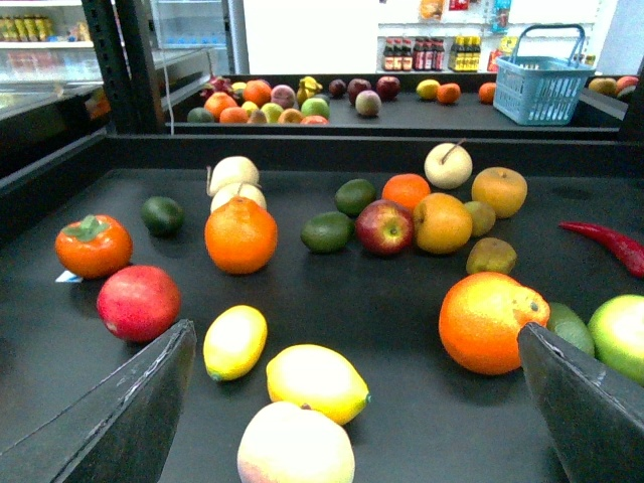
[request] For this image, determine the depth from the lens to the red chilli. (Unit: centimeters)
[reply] 57.7
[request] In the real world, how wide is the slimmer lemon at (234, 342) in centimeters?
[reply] 6.4
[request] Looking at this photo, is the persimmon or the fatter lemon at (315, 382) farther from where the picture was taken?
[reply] persimmon
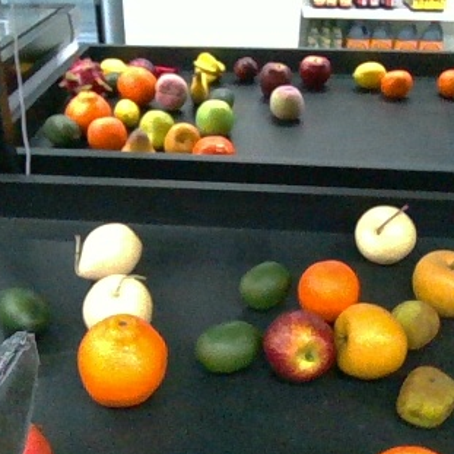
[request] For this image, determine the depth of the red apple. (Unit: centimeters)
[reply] 66.5
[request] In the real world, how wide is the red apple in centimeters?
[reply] 8.1
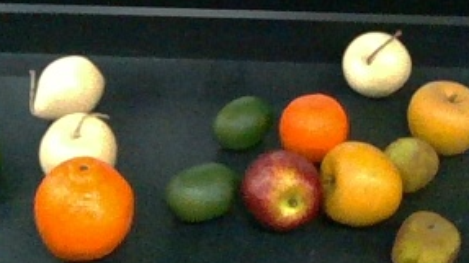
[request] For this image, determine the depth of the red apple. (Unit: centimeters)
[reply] 66.6
